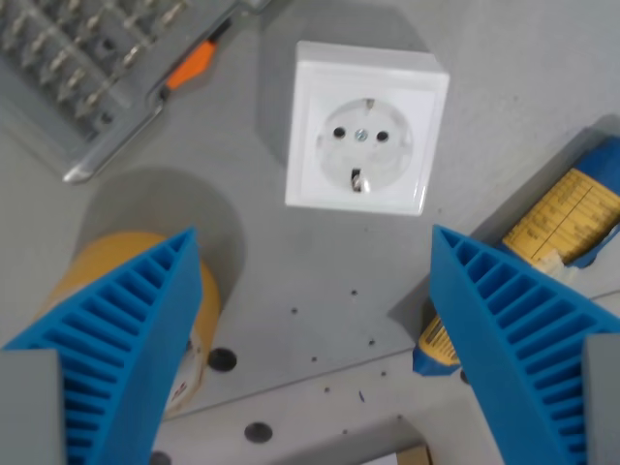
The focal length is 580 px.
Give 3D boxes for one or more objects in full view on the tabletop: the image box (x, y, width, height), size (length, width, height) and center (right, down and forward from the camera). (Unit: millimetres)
1. white power socket: [286, 42, 164, 173], [62, 60, 51], [22, -49, 263] mm

